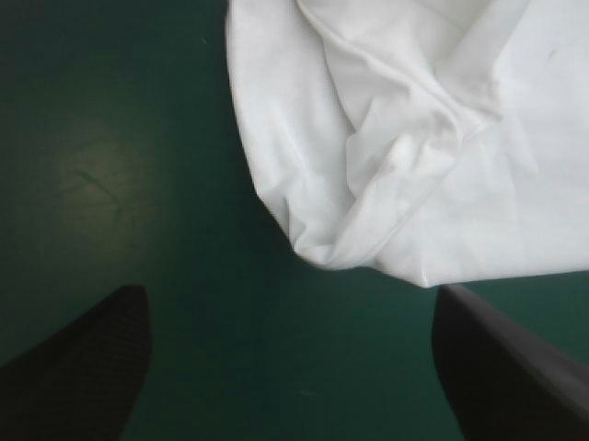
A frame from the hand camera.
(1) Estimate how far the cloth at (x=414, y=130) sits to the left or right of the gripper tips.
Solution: Seen from the wrist camera, the cloth at (x=414, y=130) is offset from the fingertips by 2.2 in to the right.
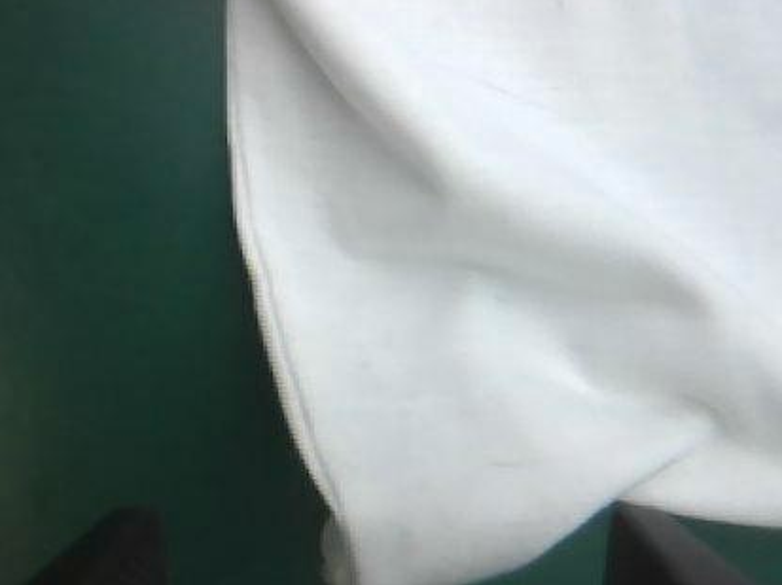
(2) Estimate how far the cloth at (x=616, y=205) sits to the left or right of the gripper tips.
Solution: Seen from the wrist camera, the cloth at (x=616, y=205) is offset from the fingertips by 1.9 in to the right.
